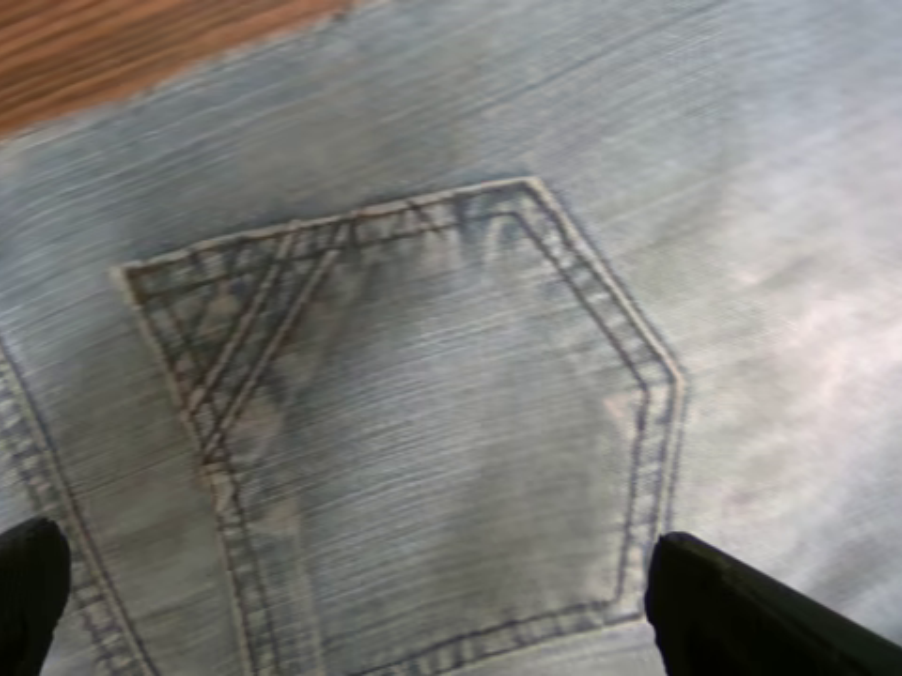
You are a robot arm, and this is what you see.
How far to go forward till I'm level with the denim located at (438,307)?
83 millimeters.
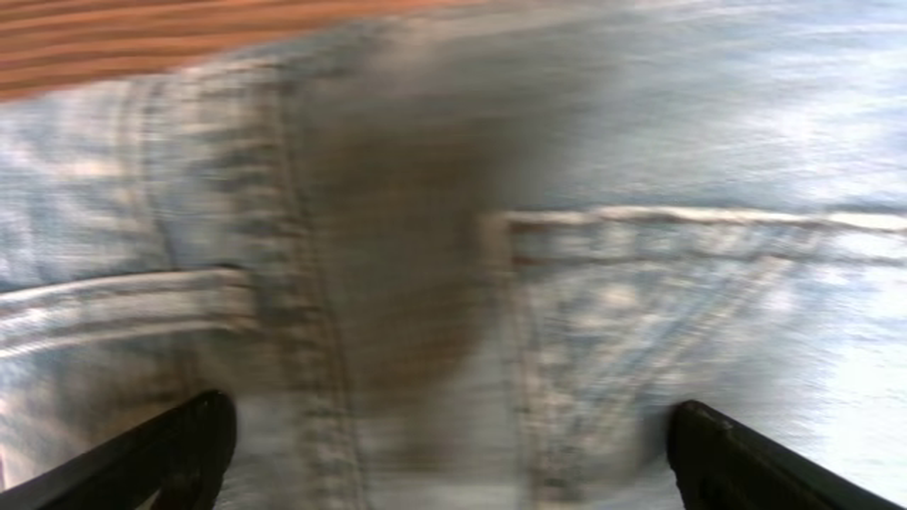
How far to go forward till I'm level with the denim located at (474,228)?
20 millimeters.
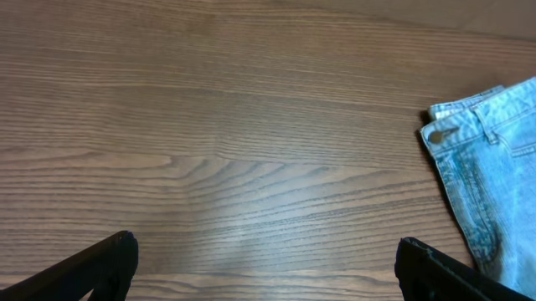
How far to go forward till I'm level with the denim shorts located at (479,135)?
257 millimeters.
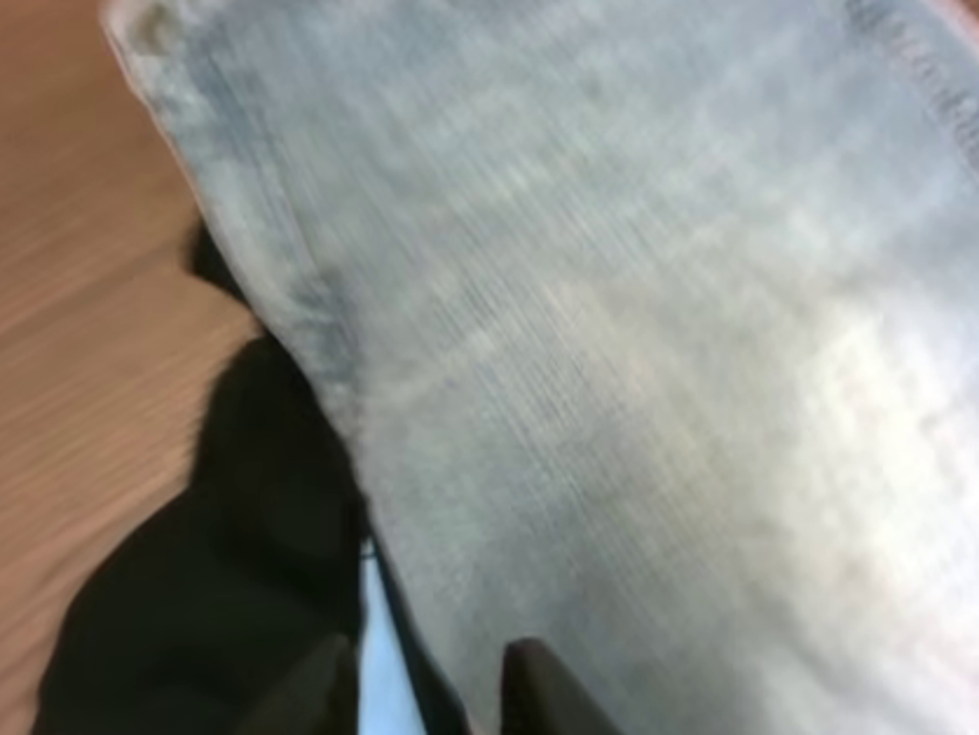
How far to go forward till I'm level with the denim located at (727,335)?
112 millimeters.
